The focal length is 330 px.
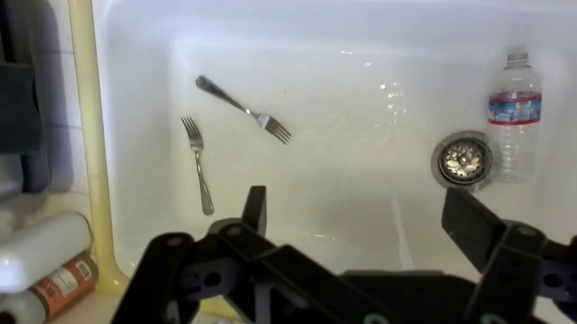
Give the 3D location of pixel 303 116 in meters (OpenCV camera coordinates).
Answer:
(0.023, -0.086, 0.608)

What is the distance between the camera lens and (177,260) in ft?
0.33

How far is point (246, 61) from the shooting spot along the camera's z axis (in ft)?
1.97

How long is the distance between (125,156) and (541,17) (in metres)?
0.62

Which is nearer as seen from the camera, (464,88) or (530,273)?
(530,273)

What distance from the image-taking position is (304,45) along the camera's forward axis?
57.0 centimetres

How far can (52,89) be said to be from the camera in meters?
0.48

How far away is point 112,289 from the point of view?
1.931 ft

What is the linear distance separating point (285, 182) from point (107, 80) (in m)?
0.35

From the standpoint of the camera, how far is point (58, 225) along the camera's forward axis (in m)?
0.52

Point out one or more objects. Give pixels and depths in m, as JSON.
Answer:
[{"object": "plastic bottle", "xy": [515, 108], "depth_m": 0.485}]

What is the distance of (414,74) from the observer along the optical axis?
55.0 centimetres

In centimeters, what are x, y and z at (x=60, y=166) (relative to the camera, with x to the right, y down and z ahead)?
(-36.3, 0.4, 52.2)

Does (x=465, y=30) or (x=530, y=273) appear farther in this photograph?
(x=465, y=30)

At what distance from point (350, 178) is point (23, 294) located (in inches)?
21.65

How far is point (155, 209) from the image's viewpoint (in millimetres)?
646

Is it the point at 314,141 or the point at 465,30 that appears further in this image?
the point at 314,141

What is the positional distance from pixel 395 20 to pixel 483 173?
30.5 cm
